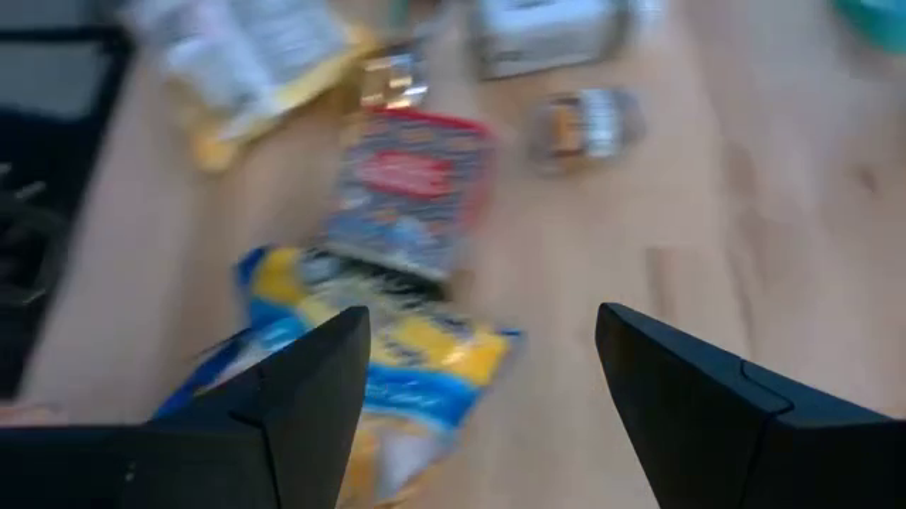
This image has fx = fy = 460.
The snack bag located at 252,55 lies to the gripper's left.
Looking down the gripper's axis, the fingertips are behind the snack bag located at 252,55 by 17.9 cm.
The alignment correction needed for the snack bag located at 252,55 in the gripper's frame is 12.1 cm left and 6.8 cm up.
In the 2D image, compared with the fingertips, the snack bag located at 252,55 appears higher.
